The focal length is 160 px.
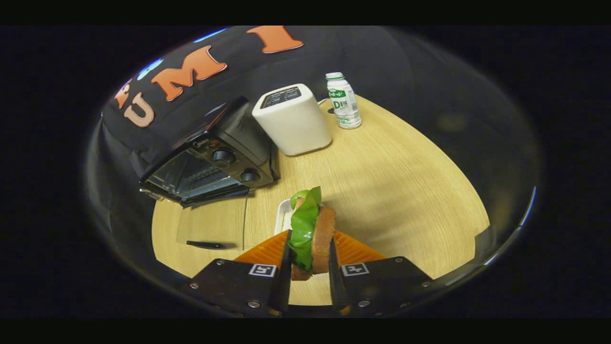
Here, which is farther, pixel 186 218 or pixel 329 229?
pixel 186 218

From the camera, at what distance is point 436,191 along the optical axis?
0.673ft

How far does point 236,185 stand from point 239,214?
74 mm

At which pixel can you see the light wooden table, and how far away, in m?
(391, 191), 0.236 m

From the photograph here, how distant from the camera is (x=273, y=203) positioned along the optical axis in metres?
0.294

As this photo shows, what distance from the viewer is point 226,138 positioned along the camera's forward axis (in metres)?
0.198

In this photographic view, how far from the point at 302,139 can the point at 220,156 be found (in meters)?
0.167

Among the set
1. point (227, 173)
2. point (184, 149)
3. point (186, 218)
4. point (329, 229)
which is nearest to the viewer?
point (329, 229)

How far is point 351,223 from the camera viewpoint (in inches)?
8.91

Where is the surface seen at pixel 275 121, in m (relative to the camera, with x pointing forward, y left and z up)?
(0.262, 0.063, 0.119)

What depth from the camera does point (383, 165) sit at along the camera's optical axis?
0.894 feet

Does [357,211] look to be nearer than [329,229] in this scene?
No

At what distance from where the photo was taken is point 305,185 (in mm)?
300

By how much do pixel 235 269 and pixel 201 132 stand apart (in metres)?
0.199

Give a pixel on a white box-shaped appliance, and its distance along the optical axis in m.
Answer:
(292, 119), 0.264 m

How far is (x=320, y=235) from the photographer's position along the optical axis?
0.357ft

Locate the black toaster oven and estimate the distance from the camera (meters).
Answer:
(210, 159), 0.211 meters

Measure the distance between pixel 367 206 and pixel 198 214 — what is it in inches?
16.70

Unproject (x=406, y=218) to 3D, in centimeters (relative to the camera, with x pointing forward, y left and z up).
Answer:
(20.1, -14.9, -7.1)

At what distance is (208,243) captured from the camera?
275 millimetres

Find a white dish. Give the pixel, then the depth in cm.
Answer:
(283, 215), 26.2 cm

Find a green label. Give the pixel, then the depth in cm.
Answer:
(337, 93), 29.3 cm
